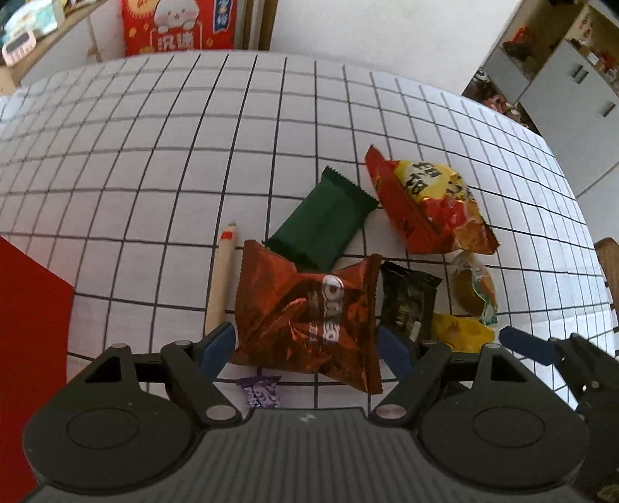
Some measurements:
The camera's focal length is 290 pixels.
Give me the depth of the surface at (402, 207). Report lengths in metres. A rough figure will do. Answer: 0.19
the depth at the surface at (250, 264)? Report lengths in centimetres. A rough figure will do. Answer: 17
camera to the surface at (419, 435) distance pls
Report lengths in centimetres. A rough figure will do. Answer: 5
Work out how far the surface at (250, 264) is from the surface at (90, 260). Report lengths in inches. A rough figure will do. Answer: 5
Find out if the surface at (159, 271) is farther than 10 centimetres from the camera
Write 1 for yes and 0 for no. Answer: 1
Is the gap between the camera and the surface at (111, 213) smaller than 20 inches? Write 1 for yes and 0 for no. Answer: 1
